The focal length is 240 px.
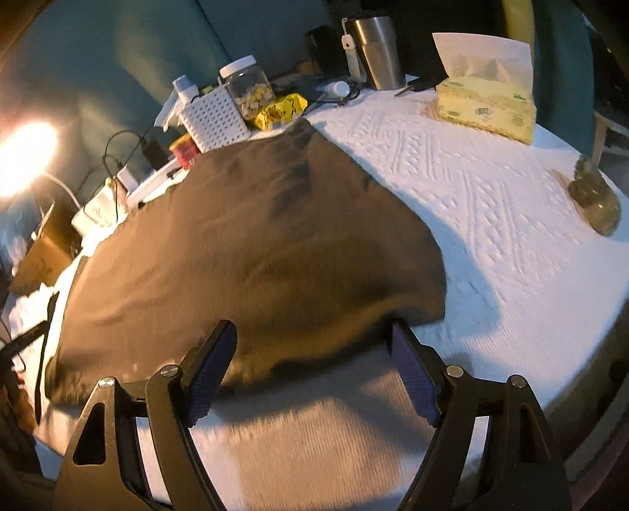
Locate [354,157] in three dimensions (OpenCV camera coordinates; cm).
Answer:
(4.6, -10.4, 23.5)

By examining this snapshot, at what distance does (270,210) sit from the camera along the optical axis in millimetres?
199

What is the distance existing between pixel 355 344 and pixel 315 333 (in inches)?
0.92

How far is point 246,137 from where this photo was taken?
394mm

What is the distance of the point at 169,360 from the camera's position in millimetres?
150

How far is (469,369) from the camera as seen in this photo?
0.306 feet

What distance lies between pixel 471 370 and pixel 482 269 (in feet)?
0.200

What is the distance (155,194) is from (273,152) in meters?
0.293

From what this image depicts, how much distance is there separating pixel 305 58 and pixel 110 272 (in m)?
0.685

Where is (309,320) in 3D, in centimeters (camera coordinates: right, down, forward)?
(0.0, 3.5, 13.2)

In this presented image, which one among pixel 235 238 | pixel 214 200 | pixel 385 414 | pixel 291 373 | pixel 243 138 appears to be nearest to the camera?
pixel 385 414

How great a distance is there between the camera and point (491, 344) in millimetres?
95

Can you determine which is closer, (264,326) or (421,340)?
(421,340)

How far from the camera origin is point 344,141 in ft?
0.869

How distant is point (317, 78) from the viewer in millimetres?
546

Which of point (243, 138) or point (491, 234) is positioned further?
point (243, 138)

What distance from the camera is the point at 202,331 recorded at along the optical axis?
0.502ft

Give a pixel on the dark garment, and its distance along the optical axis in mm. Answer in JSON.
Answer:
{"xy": [244, 236], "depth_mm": 188}
